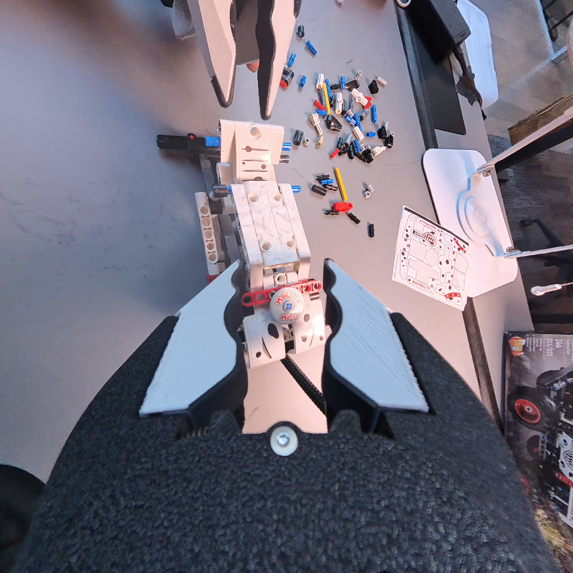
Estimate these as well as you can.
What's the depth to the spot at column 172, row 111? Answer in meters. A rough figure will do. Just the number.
0.22
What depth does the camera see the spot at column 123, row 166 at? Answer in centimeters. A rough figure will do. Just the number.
20
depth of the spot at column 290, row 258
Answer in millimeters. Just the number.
145
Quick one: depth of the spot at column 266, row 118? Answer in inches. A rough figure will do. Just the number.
7
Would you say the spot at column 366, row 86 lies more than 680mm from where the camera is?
no
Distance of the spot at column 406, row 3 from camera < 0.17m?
no
